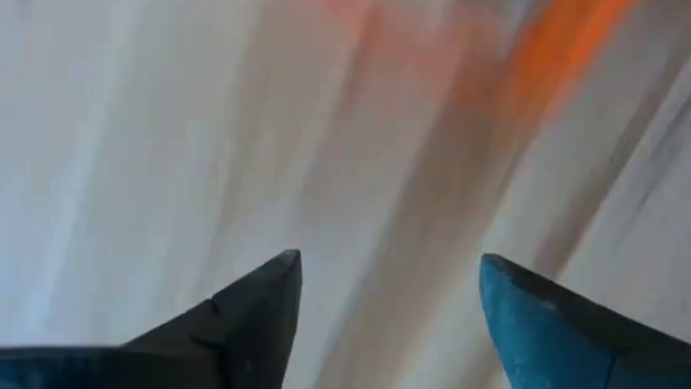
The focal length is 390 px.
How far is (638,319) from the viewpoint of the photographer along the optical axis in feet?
0.613

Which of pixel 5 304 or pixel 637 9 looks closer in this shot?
pixel 637 9

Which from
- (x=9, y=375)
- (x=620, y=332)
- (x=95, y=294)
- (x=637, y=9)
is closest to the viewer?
(x=9, y=375)

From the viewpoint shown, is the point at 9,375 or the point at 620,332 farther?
the point at 620,332

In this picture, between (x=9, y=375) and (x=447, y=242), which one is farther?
(x=447, y=242)

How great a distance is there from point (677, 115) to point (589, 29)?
0.058 m

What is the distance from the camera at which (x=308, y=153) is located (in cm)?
17.9

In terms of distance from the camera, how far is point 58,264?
189 mm

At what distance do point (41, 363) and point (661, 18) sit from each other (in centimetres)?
23.4

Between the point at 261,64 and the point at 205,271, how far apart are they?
0.100 meters

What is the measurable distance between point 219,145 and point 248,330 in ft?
0.416

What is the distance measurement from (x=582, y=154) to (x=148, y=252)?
0.209 metres

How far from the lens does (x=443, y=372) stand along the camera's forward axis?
0.192 m

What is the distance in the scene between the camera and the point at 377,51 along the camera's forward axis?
0.173 meters

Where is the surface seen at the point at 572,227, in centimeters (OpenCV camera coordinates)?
(10.9, 1.6, 18.2)

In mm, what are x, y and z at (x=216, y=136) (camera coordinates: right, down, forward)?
(-58, -26, 179)

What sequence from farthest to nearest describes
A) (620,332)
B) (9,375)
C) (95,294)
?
1. (95,294)
2. (620,332)
3. (9,375)

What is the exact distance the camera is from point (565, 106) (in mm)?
175

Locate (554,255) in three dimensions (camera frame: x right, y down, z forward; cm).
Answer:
(10.1, 3.0, 18.4)

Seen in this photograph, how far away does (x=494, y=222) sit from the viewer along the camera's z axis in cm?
18.2

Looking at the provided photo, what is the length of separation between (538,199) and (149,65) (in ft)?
0.614

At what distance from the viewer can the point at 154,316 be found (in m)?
0.191

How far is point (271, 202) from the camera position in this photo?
0.183 meters
